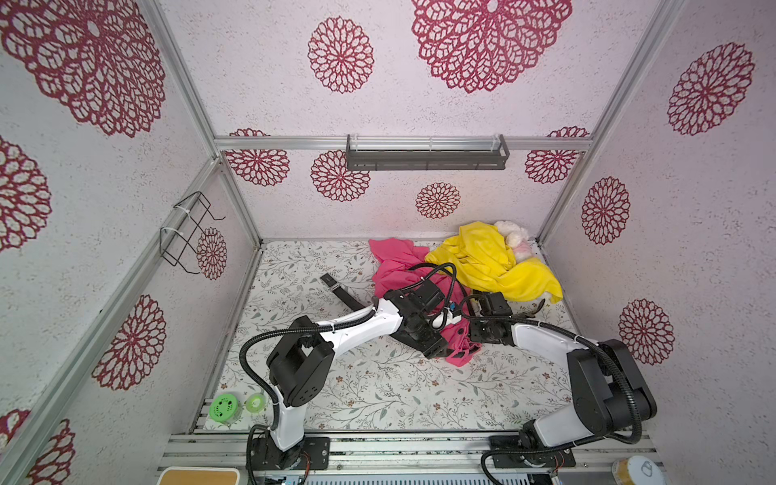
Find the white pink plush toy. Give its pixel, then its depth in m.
(524, 247), 1.069 m
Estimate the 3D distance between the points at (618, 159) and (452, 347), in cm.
72.9
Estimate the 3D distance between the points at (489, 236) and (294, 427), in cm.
82.9
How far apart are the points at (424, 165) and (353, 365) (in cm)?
63.3
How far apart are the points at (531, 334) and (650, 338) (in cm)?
42.5
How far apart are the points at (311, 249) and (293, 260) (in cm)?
8.4
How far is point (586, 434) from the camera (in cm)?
51.7
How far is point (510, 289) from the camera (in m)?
0.98
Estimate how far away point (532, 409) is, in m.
0.82
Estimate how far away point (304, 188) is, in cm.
108.7
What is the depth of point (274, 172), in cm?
104.0
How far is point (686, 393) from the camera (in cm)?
68.5
